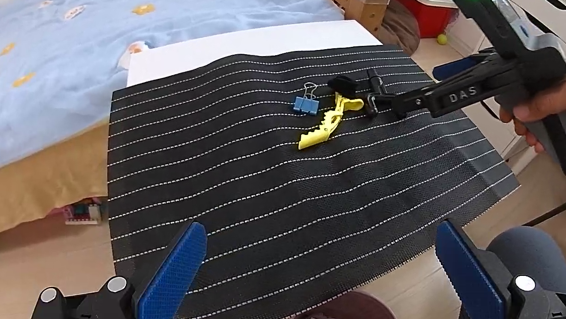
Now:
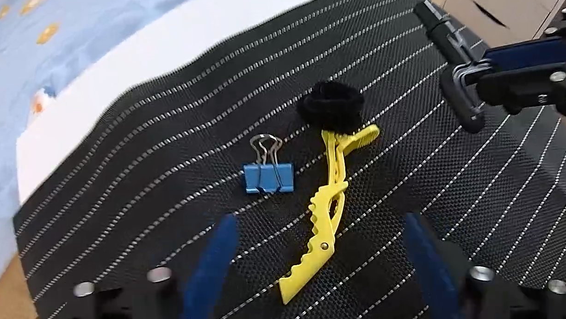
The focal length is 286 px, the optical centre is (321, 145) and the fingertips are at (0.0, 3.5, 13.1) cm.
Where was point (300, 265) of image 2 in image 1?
[312, 133]
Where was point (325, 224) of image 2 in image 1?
[328, 123]
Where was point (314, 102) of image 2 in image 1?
[334, 79]
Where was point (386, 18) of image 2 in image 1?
[385, 66]
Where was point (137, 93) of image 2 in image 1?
[240, 57]
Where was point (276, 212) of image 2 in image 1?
[305, 120]
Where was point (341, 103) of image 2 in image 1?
[347, 83]
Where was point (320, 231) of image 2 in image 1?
[325, 124]
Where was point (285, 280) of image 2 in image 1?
[304, 135]
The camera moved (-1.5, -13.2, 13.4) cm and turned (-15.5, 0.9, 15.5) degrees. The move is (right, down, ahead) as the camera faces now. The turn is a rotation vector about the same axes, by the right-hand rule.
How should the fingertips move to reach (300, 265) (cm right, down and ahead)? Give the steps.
Same point in image 1: (312, 133)
Lens distortion: small
Without the rotation = (312, 133) rotated by (15.5, -0.9, -15.5) degrees = (293, 57)
Disparity in y = 57 - 265 = -208 px
Pixels from centre = 57 - 145 = -88 px
Depth = (focal length * move down - pixels from centre * move ahead) / disparity = (286 * (-13.2) - (-88) * 13.4) / (-208) = (-3775.2 - (-1179.2)) / (-208) = -2596 / (-208) = 12.5 cm
Right of the camera ≈ -1.0 cm
Down from the camera ≈ 5.6 cm
Offset = (right, down, depth) - fingertips = (-1.0, 5.6, 12.5) - (0.0, 3.5, 13.1) = (-1.0, 2.1, -0.6) cm
Between the fingers? no
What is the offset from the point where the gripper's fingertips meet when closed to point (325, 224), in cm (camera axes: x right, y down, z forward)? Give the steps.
Same point in image 1: (328, 123)
Lens distortion: small
Without the rotation = (328, 123) rotated by (15.5, -0.9, -15.5) degrees = (306, 42)
Disparity in y = 42 - 224 = -182 px
Pixels from centre = 42 - 145 = -103 px
Depth = (focal length * move down - pixels from centre * move ahead) / disparity = (286 * (-13.2) - (-103) * 13.4) / (-182) = (-3775.2 - (-1380.2)) / (-182) = -2395 / (-182) = 13.2 cm
Right of the camera = (x - centre x) * depth / focal length = (325 - 321) * 13.2 / 286 = 0.2 cm
Down from the camera = (y - centre y) * depth / focal length = (224 - 145) * 13.2 / 286 = 3.6 cm
Offset = (right, down, depth) - fingertips = (0.2, 3.6, 13.2) - (0.0, 3.5, 13.1) = (0.2, 0.1, 0.1) cm
Between the fingers? yes
